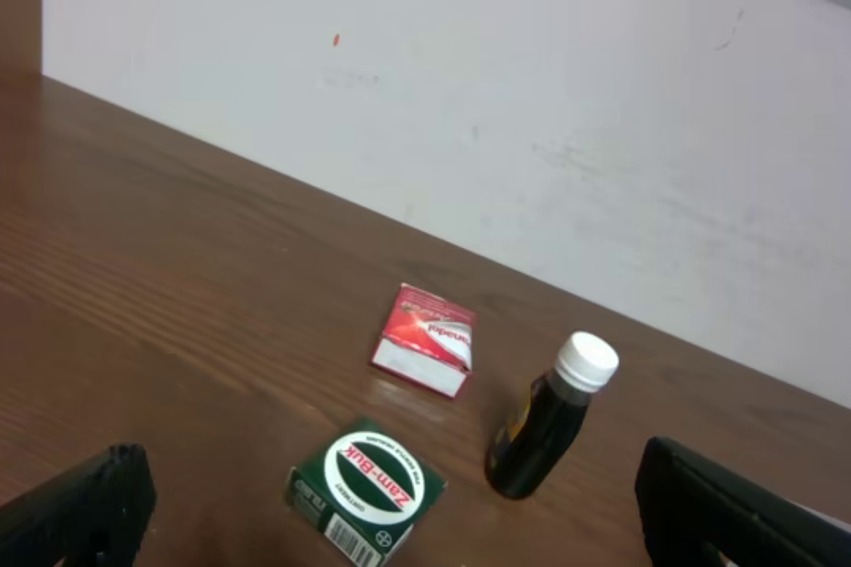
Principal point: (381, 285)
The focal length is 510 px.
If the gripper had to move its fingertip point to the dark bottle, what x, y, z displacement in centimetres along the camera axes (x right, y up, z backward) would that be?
8.8, -5.9, -20.6
